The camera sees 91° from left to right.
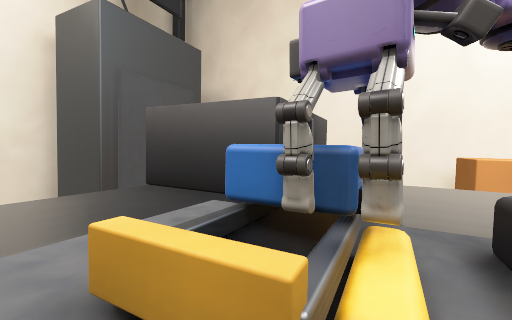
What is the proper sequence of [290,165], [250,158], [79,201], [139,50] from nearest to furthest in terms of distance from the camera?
[290,165] → [250,158] → [79,201] → [139,50]

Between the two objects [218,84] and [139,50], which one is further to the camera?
[218,84]

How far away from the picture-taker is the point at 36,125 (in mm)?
1788

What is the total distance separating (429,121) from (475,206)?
182.6 centimetres

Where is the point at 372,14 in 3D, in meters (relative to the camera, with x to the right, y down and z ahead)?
(0.080, -0.100, 0.174)

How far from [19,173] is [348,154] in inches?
89.14

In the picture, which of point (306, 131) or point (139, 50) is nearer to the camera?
point (306, 131)

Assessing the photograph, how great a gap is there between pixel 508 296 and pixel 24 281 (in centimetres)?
30.2

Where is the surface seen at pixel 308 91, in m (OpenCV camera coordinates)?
(0.038, -0.049, 0.182)

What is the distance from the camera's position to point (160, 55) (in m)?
1.85

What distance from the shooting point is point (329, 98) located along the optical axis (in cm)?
228.3

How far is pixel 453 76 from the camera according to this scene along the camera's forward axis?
1.86 meters

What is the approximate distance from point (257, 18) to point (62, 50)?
1748mm

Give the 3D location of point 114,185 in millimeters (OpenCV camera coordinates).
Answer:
(-882, 159, 1581)

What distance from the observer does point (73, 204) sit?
1.256ft

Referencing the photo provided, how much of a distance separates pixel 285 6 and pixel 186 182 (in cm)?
249.0

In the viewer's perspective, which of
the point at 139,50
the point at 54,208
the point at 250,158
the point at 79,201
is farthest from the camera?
the point at 139,50

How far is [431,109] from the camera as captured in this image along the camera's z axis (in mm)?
1932

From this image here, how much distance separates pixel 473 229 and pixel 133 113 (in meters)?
1.78

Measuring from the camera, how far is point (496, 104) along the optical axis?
5.765 feet

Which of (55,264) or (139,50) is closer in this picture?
(55,264)

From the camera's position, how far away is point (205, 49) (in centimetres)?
291.7

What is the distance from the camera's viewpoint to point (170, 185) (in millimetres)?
557
